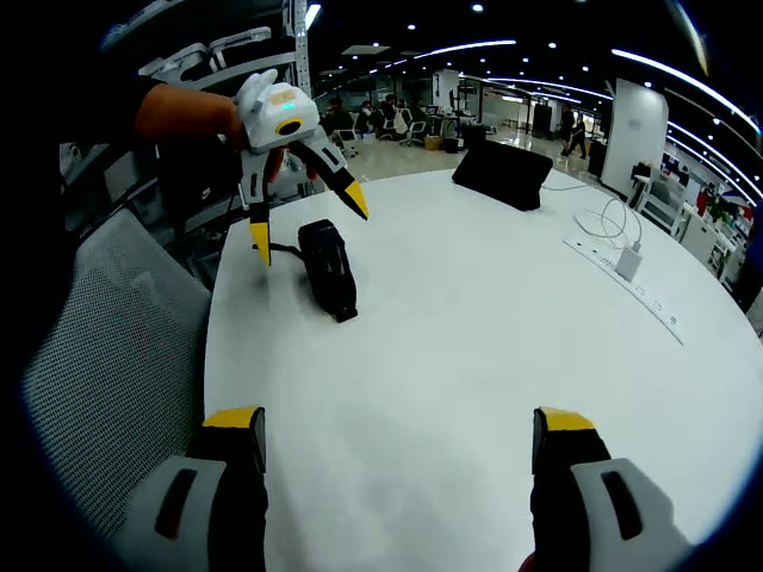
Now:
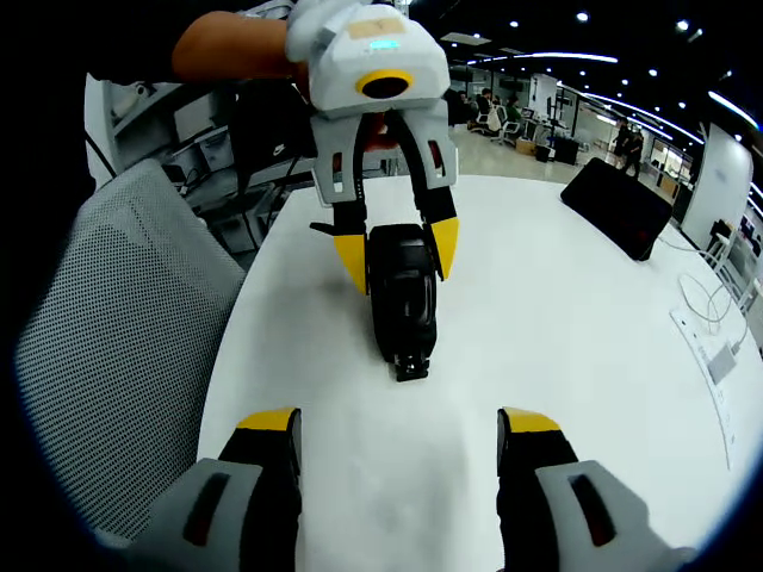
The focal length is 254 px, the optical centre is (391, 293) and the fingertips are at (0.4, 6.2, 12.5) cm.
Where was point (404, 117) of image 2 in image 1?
[303, 142]
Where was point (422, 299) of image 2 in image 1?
[338, 259]
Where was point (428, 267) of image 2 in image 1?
[339, 240]
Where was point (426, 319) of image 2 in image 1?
[344, 273]
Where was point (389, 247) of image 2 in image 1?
[311, 234]
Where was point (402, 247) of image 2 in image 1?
[320, 231]
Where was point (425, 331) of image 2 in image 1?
[346, 282]
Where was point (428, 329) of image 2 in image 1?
[348, 280]
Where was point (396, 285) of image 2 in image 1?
[319, 254]
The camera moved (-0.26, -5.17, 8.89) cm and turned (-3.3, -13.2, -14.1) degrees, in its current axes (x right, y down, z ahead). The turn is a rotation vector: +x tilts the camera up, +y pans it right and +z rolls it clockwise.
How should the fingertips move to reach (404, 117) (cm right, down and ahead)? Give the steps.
Match in image 1: (303, 142)
Lens distortion: too large to triangulate
Depth by eye ≈ 13.5 cm
Right of the camera ≈ 0.9 cm
Down from the camera ≈ -11.3 cm
Offset = (right, down, depth) − fingertips = (0.9, -11.3, 13.5) − (0.4, 6.2, 12.5) = (0.5, -17.5, 1.0) cm
Would closing now pinch that exact spot? no
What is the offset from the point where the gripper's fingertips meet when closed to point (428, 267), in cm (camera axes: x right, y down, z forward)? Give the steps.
Match in image 1: (339, 240)
Lens distortion: small
Without the rotation = (339, 240) rotated by (3.3, 13.2, 14.1) degrees = (414, 222)
Shift in y = 222 − 267 = -45 px
Pixels from centre = 222 − 293 = -71 px
Depth = (focal length × move down − pixels from centre × move ahead) ÷ shift = (254 × (-5.17) − (-71) × 8.89) ÷ (-45) = (-1313.18 − (-631.19)) ÷ (-45) = -681.99 ÷ (-45) = 15.2 cm
Right of the camera = (x − centre x) × depth ÷ focal length = (428 − 391) × 15.2 ÷ 254 = 2.2 cm
Down from the camera = (y − centre y) × depth ÷ focal length = (267 − 293) × 15.2 ÷ 254 = -1.6 cm
Offset = (right, down, depth) − fingertips = (2.2, -1.6, 15.2) − (0.4, 6.2, 12.5) = (1.8, -7.8, 2.7) cm
Would closing now pinch that exact spot? no
